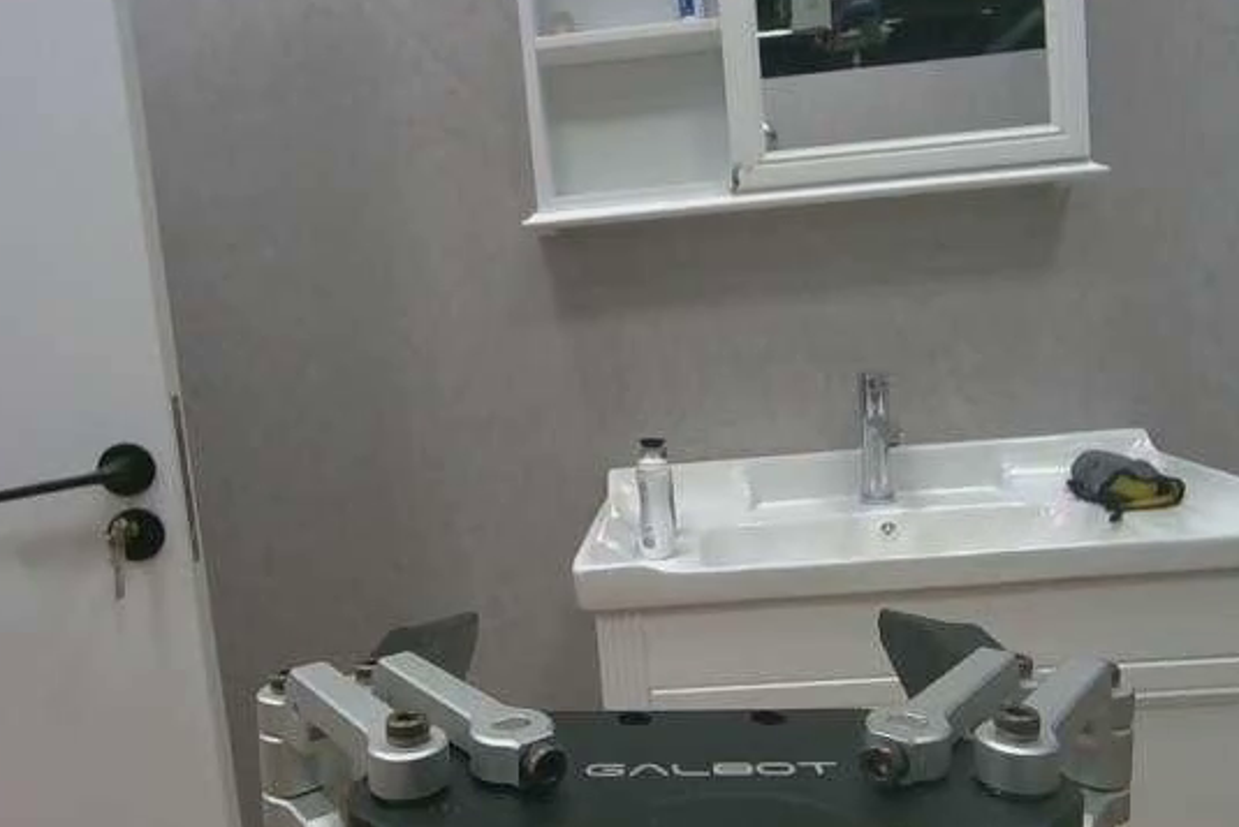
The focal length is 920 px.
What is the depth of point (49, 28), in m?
0.84
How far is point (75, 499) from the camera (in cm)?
90.0
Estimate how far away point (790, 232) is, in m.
1.35
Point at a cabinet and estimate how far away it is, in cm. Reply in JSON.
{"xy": [633, 84], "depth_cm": 134.8}
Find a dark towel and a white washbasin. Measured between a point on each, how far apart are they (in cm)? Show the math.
Dark towel: pixel (1122, 482), depth ≈ 116.2 cm
White washbasin: pixel (978, 527), depth ≈ 124.7 cm
Offset in the image plane ≈ 16.7 cm
Depth offset = 124.7 - 116.2 = 8.5 cm
Total distance = √(offset in the image plane² + depth offset²) = √(16.7² + 8.5²) = 18.7 cm
